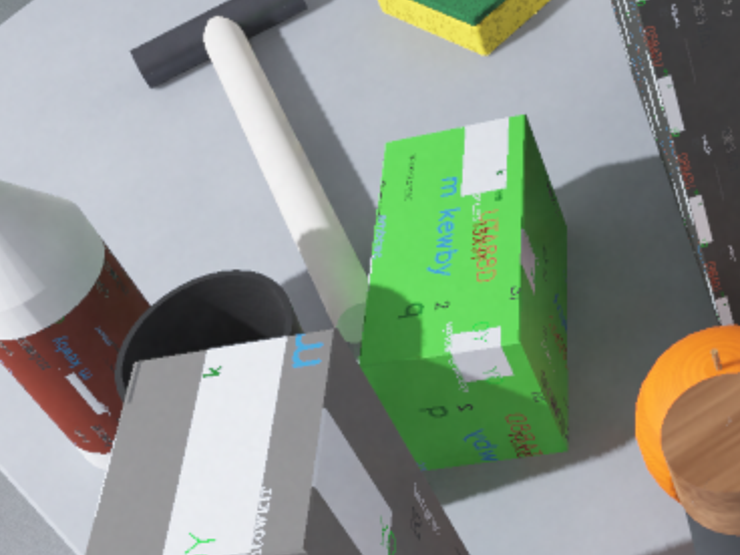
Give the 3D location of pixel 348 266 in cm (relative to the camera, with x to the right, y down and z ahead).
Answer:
(-1.0, -0.5, 66.4)

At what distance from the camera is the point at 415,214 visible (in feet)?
1.94

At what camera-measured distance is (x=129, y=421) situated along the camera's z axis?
0.40 m

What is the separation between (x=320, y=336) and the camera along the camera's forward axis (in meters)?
0.40

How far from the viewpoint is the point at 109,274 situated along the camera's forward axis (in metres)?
0.61

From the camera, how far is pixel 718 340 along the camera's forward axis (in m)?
0.50

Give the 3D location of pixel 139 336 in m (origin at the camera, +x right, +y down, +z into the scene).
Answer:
(-0.092, 0.024, 0.552)

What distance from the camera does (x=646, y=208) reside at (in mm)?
652

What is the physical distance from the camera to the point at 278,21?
2.819 feet

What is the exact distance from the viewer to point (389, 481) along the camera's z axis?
416 mm

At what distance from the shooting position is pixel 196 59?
2.810 feet
